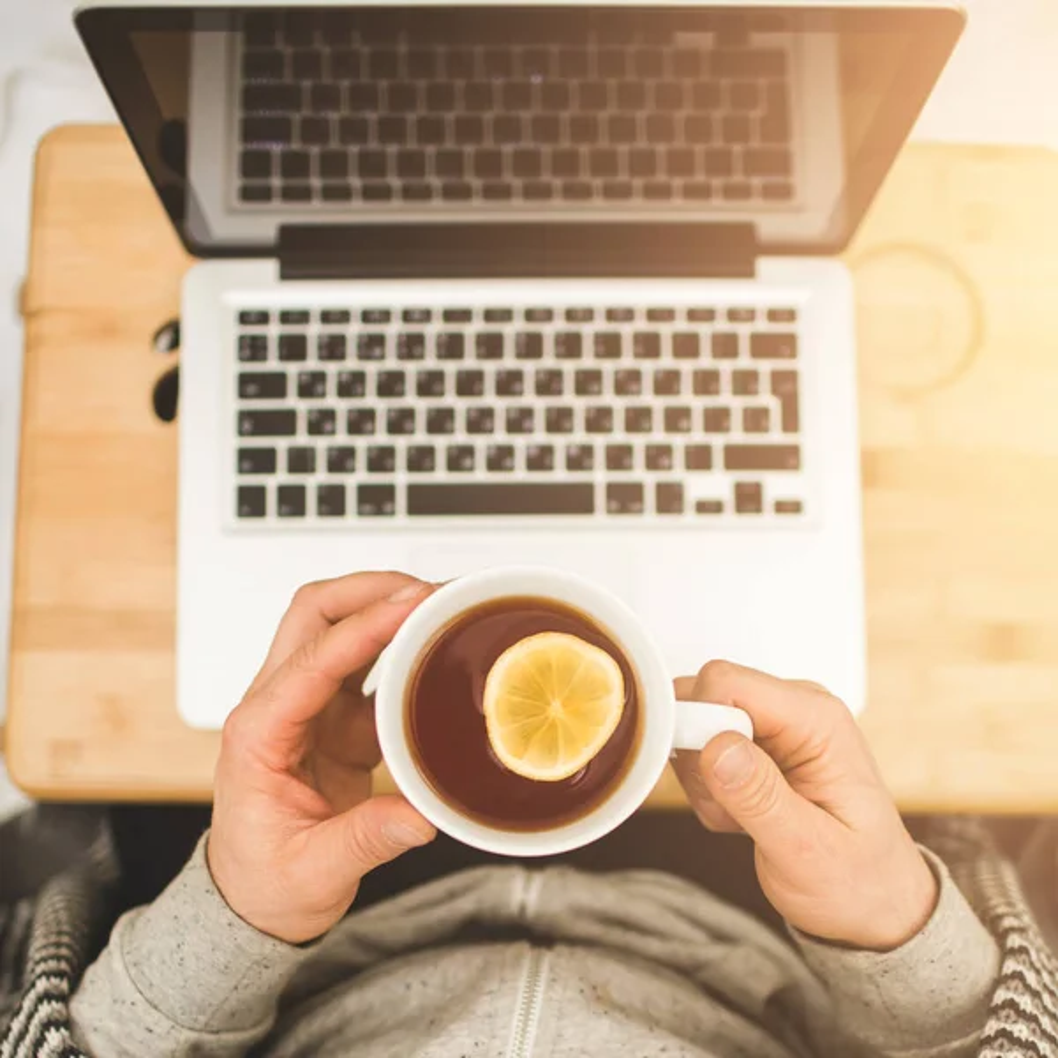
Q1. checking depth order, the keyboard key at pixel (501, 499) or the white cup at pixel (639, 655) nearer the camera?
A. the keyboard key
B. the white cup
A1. B

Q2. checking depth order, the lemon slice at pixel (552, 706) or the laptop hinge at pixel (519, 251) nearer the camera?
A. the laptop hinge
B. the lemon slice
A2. B

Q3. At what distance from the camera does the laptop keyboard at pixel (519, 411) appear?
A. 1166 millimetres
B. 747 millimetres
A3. B

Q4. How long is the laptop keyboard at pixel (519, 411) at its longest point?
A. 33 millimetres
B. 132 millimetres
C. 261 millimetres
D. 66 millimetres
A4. C

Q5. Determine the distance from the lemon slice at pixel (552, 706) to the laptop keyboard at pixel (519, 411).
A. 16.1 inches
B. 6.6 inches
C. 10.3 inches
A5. B

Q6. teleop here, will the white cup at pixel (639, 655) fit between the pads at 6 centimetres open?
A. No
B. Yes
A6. A

